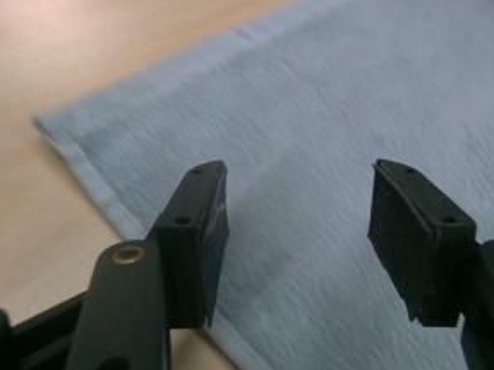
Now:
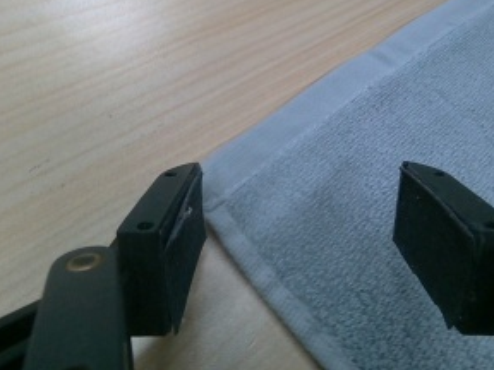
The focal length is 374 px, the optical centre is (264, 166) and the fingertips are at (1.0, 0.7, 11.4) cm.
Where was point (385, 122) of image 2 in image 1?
[234, 83]
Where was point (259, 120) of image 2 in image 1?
[124, 78]
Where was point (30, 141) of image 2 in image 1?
out of view
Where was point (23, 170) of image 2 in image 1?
out of view
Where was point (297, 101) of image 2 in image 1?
[160, 64]
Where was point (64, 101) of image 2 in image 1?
out of view
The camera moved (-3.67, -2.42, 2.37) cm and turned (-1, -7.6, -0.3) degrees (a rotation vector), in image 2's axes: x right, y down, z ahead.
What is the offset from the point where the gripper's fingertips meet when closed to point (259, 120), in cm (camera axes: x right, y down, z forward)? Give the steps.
Same point in image 1: (124, 78)
Lens distortion: small
With the camera's turn undone = (124, 78) rotated by (1, 7.6, 0.3) degrees = (178, 74)
Shift in x = 178 - 259 = -81 px
Pixels from centre = 178 - 264 = -86 px
Depth = (focal length * move right - pixels from centre * move ahead) / shift = (374 * (-3.67) - (-86) * 2.37) / (-81) = (-1372.58 - (-203.82)) / (-81) = -1168.76 / (-81) = 14.4 cm
Right of the camera = (x - centre x) * depth / focal length = (259 - 264) * 14.4 / 374 = -0.2 cm
Down from the camera = (y - centre y) * depth / focal length = (120 - 166) * 14.4 / 374 = -1.8 cm
Offset = (right, down, depth) - fingertips = (-0.2, -1.8, 14.4) - (1.0, 0.7, 11.4) = (-1.2, -2.5, 3.0) cm
Between the fingers? no
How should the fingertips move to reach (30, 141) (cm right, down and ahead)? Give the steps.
Same point in image 1: out of view, so can't triangulate
Depth ≈ 12.9 cm
Right of the camera = (x - centre x) * depth / focal length = (30 - 264) * 12.9 / 374 = -8.1 cm
Down from the camera = (y - centre y) * depth / focal length = (141 - 166) * 12.9 / 374 = -0.9 cm
Offset = (right, down, depth) - fingertips = (-8.1, -0.9, 12.9) - (1.0, 0.7, 11.4) = (-9.1, -1.6, 1.5) cm
Between the fingers? no
